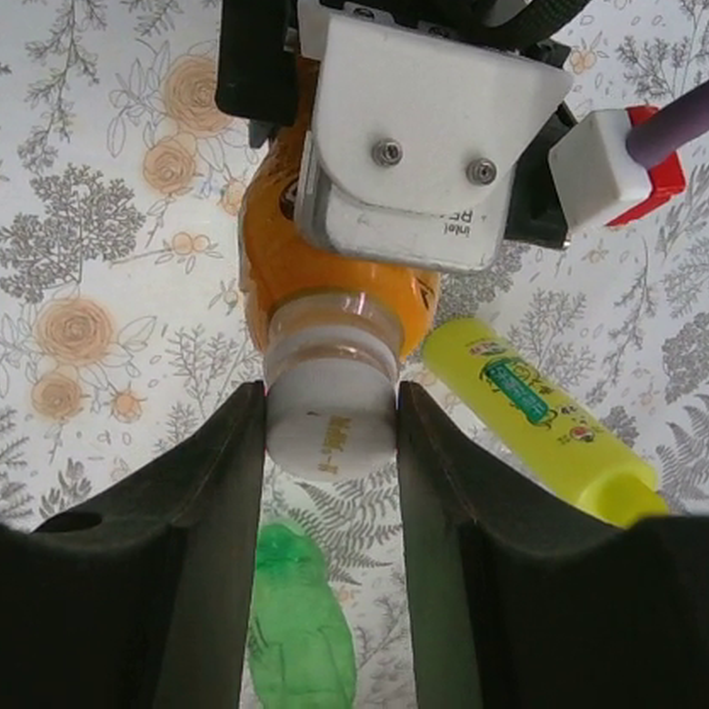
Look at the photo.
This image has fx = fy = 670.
> To move the view from the slim yellow bottle at (563, 444) over to the green bottle at (301, 665), should the frame pan left or right?
left
> If the picture were rotated 270 degrees clockwise, would the orange bottle at (335, 318) appear below or above the slim yellow bottle at (563, 444)?
below
> If the green bottle at (301, 665) and the white cap at (328, 403) swapped places, would the green bottle at (301, 665) look smaller to the camera afterward?
no
